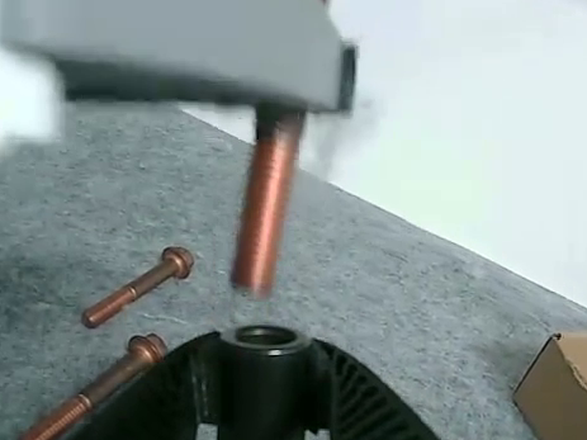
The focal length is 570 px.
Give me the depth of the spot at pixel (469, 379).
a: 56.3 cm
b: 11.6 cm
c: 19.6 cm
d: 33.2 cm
d
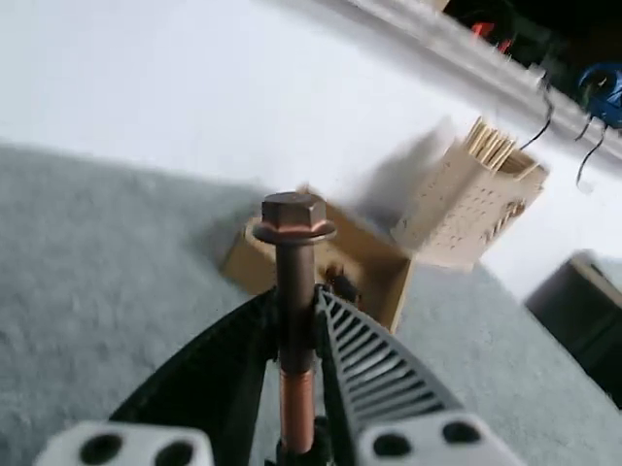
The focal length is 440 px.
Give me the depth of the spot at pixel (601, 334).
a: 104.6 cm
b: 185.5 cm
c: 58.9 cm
a
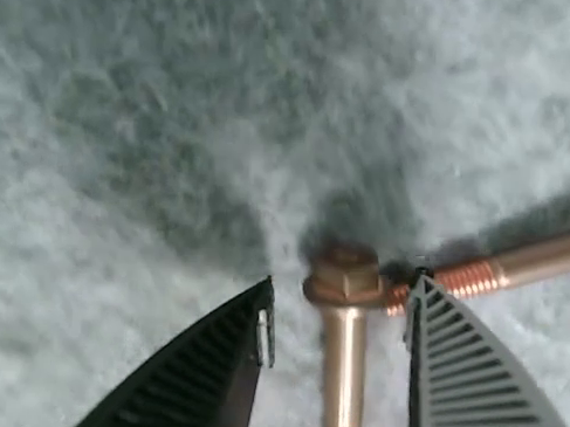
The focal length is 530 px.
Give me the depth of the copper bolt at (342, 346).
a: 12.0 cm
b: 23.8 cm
a
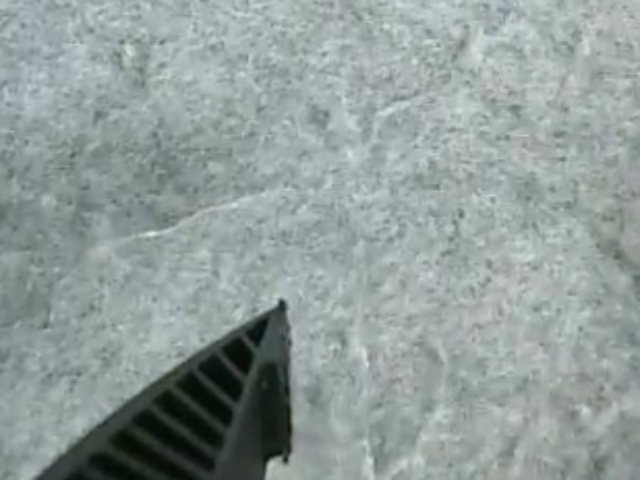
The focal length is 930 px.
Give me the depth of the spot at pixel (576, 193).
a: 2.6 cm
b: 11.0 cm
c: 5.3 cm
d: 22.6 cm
d
